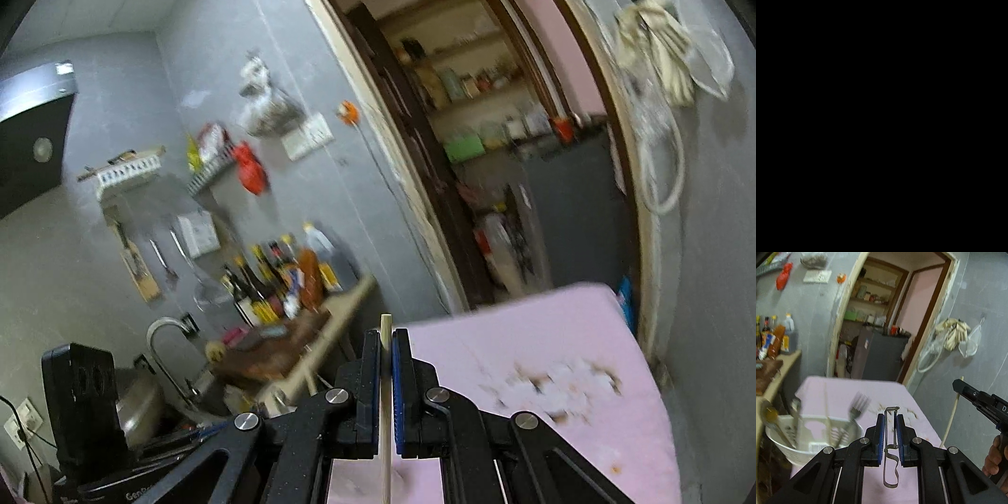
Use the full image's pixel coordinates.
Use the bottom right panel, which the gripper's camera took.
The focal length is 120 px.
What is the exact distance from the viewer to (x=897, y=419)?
11.0 centimetres

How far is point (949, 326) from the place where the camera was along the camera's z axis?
2.443 feet

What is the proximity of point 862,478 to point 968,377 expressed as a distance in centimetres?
87.6

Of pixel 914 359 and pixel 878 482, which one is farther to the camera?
pixel 914 359

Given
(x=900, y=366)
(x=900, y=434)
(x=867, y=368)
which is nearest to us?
(x=900, y=434)

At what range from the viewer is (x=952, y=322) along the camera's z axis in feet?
2.38

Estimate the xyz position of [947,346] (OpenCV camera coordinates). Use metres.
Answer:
(0.482, -0.243, 0.776)

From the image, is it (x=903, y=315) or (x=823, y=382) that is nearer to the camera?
(x=823, y=382)

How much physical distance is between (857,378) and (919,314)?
1.14 metres

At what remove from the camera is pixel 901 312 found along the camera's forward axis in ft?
5.52

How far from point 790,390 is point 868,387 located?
2.399 feet

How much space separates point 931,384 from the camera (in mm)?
999

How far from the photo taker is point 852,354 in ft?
5.86

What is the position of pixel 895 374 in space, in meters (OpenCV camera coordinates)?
(0.172, -0.049, 1.533)

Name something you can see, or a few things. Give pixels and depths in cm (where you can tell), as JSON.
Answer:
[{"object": "open doorway", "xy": [892, 310], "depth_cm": 181.0}, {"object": "white utensil basket", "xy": [814, 436]}, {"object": "thin metal peeler", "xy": [891, 446]}, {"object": "fork", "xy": [853, 413], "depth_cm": 20.9}, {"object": "pink-covered table", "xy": [845, 391], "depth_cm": 46.6}]

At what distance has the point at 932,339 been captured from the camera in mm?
934

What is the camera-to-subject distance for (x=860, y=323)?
185.5cm

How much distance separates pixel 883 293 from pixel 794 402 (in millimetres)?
2214
